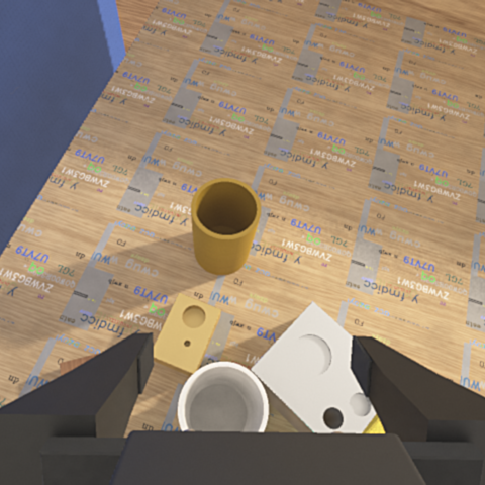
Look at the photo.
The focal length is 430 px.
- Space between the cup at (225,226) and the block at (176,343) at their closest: 4.8 cm
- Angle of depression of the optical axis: 65 degrees
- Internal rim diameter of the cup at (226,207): 6.6 cm
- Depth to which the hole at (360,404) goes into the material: 0.9 cm
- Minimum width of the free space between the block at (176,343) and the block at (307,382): 5.2 cm
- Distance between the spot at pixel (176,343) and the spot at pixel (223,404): 8.8 cm
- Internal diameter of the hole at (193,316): 2.7 cm
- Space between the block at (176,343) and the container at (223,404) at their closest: 1.1 cm
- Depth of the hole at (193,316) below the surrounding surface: 1.4 cm
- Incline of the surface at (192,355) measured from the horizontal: 0 degrees
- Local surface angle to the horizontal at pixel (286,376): 0 degrees
